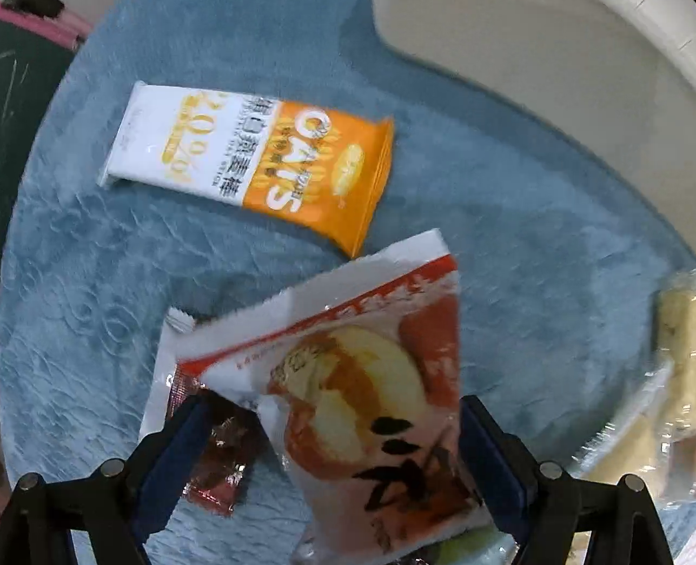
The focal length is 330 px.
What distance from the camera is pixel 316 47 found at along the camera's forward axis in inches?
5.02

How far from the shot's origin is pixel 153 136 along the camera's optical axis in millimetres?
109

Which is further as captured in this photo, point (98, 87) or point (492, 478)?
point (98, 87)

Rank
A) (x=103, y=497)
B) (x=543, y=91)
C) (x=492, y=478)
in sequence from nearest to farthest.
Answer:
1. (x=103, y=497)
2. (x=492, y=478)
3. (x=543, y=91)

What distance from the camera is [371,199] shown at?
0.115 metres

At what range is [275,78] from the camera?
0.127m

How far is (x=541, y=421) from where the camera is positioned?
0.123 meters

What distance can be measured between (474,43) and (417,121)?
43 millimetres

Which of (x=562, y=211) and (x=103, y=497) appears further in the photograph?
(x=562, y=211)

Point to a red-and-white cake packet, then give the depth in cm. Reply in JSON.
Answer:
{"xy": [361, 377], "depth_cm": 8.3}

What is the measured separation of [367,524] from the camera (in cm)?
7.7

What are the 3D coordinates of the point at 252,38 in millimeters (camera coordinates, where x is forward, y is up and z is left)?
(128, 123, 44)

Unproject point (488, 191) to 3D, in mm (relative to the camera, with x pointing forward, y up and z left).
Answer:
(125, 38, -58)

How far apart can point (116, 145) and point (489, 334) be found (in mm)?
177

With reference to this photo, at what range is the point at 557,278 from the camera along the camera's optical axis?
0.408ft

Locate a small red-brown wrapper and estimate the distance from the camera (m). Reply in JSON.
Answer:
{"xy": [220, 453], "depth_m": 0.116}

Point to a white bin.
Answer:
(545,53)

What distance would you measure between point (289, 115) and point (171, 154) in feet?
0.156

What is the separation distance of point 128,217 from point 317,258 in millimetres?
91

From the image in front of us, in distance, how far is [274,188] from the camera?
108mm
